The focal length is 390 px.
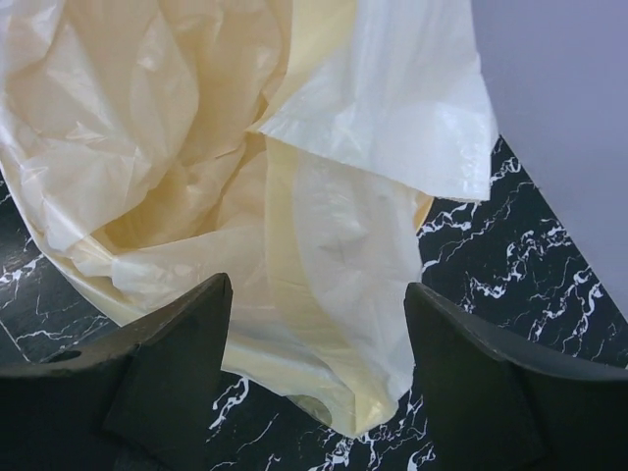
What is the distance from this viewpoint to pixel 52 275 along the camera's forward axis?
1.178ft

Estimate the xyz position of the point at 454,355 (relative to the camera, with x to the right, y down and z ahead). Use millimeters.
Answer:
(34, 29, 95)

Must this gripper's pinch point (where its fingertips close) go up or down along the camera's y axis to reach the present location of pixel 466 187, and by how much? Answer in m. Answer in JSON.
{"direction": "up", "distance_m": 0.043}

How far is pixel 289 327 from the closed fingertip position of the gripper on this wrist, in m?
0.04

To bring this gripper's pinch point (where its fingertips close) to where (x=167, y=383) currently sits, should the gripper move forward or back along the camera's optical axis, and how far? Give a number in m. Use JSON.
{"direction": "back", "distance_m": 0.059}

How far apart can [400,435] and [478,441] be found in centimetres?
41.9

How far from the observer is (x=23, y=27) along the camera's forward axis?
167mm

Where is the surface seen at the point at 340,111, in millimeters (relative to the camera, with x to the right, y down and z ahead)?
(8, -46, 137)

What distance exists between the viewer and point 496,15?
0.56 meters

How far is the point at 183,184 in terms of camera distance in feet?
0.94

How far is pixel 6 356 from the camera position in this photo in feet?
1.09

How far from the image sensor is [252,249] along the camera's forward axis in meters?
0.18

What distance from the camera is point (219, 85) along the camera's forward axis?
0.929 ft

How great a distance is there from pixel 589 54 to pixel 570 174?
0.18 metres

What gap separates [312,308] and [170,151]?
0.415ft

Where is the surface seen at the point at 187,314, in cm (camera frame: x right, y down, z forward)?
(-3.6, 2.1, 10.5)

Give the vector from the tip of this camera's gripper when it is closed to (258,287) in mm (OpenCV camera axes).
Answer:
(-25, 2, 24)

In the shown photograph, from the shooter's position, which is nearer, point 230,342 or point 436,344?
point 436,344

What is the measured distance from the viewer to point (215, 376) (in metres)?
0.13

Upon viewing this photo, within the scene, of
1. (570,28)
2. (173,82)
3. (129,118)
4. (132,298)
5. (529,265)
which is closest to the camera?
(132,298)

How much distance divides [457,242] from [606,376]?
51.7 centimetres

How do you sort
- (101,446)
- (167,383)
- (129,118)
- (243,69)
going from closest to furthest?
(101,446) → (167,383) → (129,118) → (243,69)

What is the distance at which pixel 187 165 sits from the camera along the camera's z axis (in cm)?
29.1

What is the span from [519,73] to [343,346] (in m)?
0.57

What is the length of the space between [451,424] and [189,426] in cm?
7.0

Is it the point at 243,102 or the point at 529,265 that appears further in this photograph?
the point at 529,265
